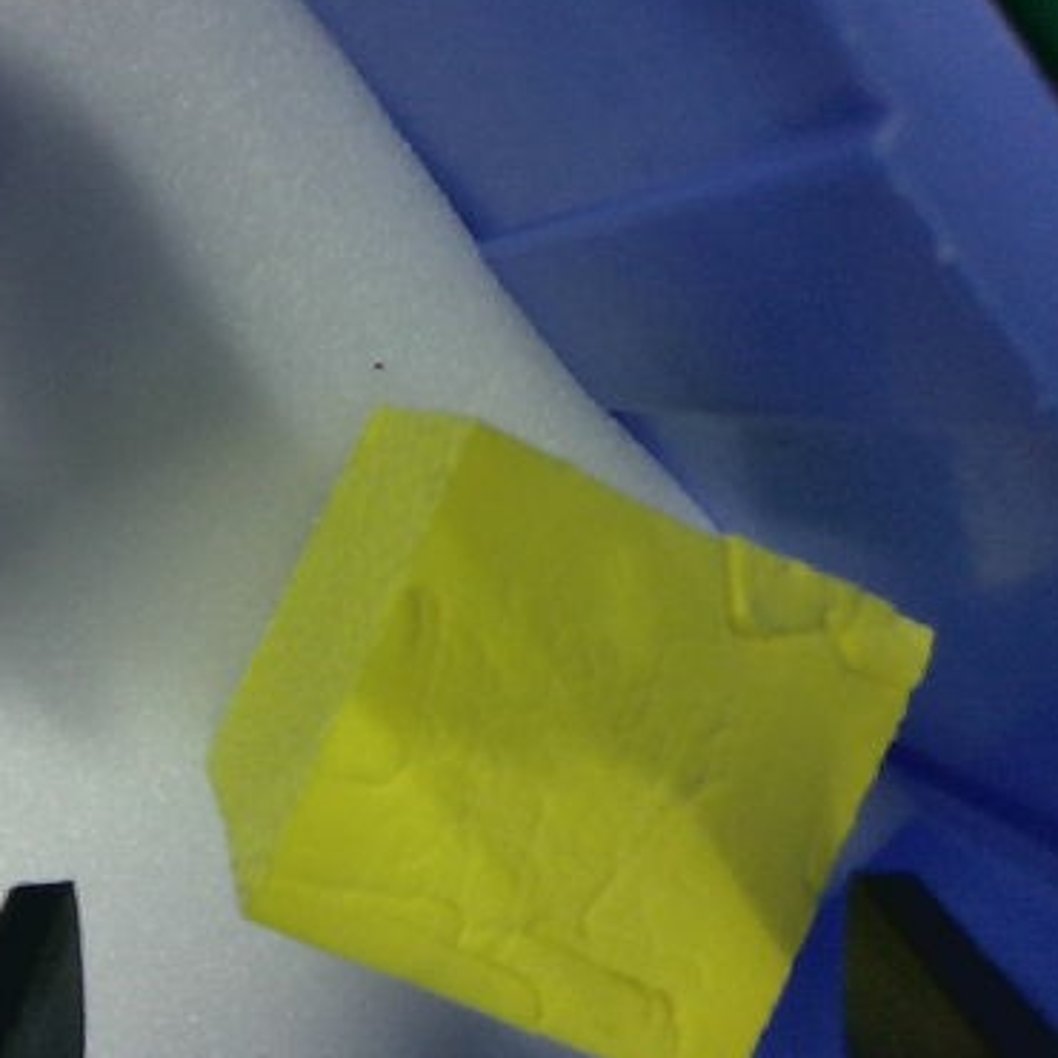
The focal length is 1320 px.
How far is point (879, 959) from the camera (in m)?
0.132
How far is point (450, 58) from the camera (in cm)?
16.0
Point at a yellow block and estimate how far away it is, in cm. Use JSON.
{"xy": [573, 827], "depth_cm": 14.5}
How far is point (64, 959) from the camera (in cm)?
13.4
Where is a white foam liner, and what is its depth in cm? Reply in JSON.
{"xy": [4, 616], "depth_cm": 19.3}
